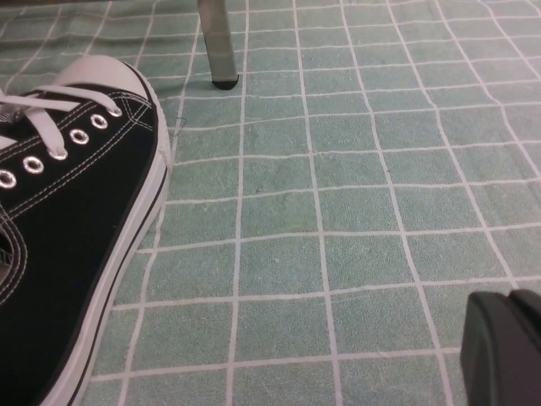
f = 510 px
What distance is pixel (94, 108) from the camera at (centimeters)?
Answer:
Approximately 28.8 centimeters.
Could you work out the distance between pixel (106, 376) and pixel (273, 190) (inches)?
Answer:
Roughly 5.7 inches in a straight line.
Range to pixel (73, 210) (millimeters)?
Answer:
About 248 millimeters from the camera.
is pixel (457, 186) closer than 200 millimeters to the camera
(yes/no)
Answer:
No
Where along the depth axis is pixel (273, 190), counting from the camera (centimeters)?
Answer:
I'd estimate 32.6 centimeters.
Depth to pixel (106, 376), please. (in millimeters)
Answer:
241 millimeters or so.
